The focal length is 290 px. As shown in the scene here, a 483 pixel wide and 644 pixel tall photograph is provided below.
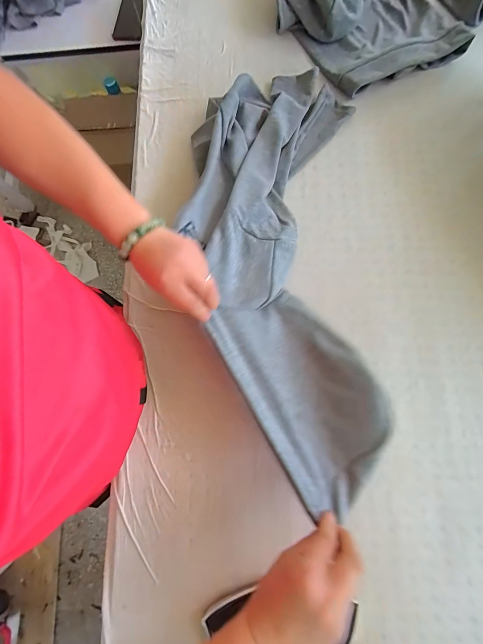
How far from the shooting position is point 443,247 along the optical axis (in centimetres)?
51.2

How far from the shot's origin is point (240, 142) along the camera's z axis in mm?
506

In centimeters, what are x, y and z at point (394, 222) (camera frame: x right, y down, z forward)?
(27.3, -17.8, 52.3)

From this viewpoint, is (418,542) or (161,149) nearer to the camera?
(418,542)

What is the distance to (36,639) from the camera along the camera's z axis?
3.419 ft

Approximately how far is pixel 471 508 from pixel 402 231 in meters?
0.45

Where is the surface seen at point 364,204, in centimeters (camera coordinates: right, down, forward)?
(22.2, -21.2, 52.8)

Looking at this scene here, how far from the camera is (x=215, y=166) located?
0.49 metres

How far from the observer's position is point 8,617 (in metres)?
0.94

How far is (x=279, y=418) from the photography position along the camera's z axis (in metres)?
0.39

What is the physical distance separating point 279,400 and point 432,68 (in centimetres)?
71.2

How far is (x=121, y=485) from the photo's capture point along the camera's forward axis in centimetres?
45.5

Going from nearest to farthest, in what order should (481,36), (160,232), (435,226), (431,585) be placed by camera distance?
(160,232) < (431,585) < (435,226) < (481,36)

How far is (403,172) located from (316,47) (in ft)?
1.16

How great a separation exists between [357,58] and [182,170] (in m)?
0.42

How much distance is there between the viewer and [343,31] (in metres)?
0.59

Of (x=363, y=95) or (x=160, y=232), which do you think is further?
(x=363, y=95)

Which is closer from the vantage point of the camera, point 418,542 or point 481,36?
point 418,542

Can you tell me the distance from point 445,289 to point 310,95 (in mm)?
439

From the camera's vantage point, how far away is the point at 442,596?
1.343 ft

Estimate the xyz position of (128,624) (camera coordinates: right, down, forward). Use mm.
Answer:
(-158, 424, 410)

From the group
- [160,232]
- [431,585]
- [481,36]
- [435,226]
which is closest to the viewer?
[160,232]

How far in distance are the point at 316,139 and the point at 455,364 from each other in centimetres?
46.8
